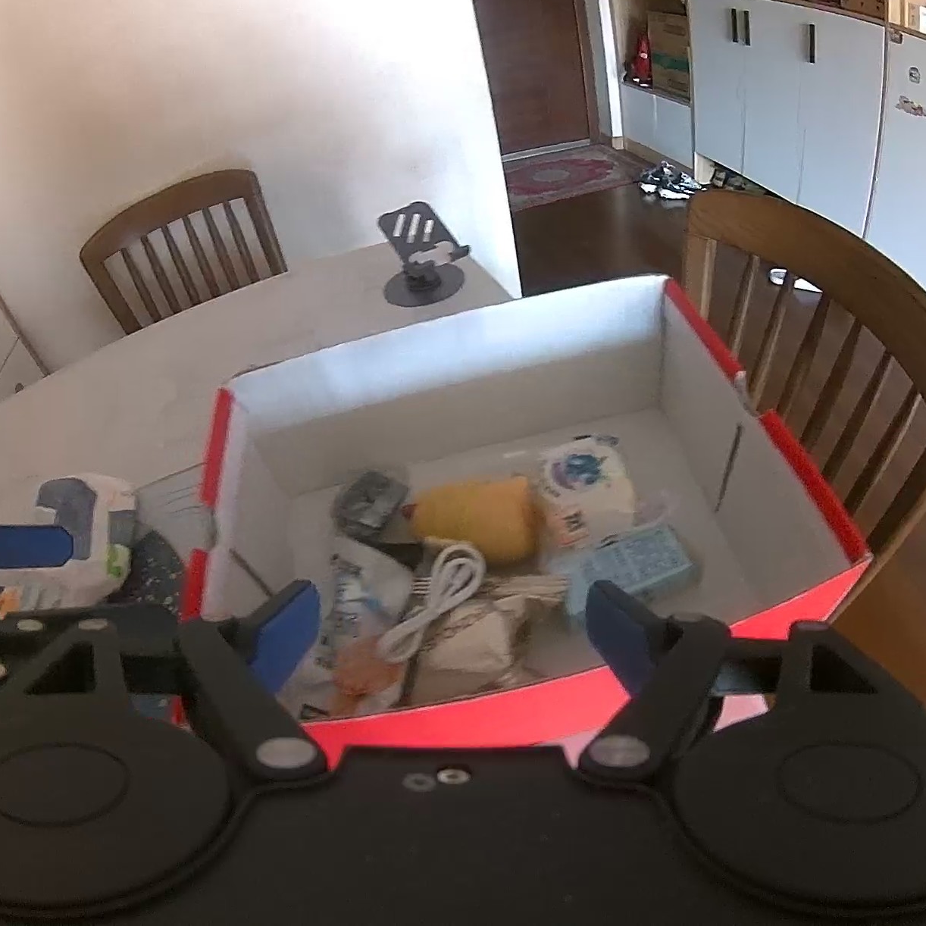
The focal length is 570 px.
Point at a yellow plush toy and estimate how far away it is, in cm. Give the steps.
Location: (495, 517)
Endpoints: (413, 529), (538, 518)
Size in pixels = √((538 - 413)² + (529 - 518)²) = 125 px
Physical size ≈ 7.0 cm
Distance = focal length · physical size / size in pixels = 570 · 7.0 / 125 = 31.9 cm
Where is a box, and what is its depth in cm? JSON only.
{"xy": [667, 28], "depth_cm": 181.4}
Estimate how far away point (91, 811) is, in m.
0.040
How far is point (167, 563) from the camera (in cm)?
37.7
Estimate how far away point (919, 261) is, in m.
1.223
